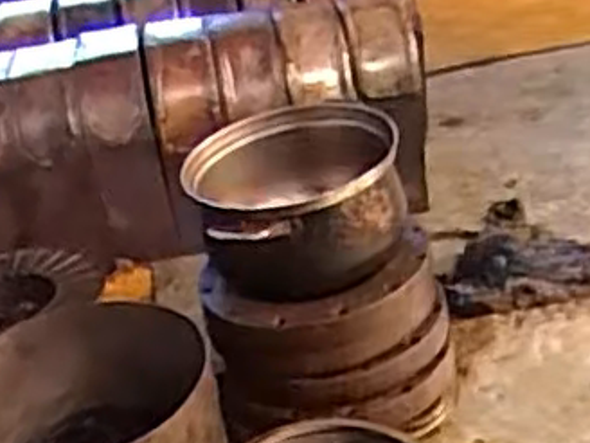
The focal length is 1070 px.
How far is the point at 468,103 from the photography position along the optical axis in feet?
5.809

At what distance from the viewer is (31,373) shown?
1.095 meters

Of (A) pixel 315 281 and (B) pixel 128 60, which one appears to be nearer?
(A) pixel 315 281

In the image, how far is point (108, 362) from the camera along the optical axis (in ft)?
3.561

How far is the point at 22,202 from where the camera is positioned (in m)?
1.442

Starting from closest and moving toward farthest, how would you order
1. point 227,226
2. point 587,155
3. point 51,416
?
point 227,226 → point 51,416 → point 587,155

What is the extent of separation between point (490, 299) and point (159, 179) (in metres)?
0.478

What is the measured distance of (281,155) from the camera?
1.118 meters

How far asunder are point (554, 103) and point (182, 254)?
2.338 ft

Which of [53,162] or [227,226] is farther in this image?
[53,162]

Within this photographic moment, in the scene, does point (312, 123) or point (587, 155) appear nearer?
point (312, 123)

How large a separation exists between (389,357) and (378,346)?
18mm

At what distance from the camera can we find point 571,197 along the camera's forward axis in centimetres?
146.8

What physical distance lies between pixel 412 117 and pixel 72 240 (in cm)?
48.5

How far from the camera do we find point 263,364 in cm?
101.7

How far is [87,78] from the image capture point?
56.47 inches

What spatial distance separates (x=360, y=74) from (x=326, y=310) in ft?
1.801

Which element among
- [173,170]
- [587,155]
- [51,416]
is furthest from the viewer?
[587,155]

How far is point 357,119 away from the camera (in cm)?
109.7

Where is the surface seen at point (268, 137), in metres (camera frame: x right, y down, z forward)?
(-0.028, -0.088, 1.119)

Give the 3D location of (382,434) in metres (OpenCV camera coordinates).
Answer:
(0.081, 0.197, 1.001)

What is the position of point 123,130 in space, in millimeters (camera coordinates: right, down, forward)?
(-229, -121, 1426)

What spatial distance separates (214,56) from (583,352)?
62.5 cm
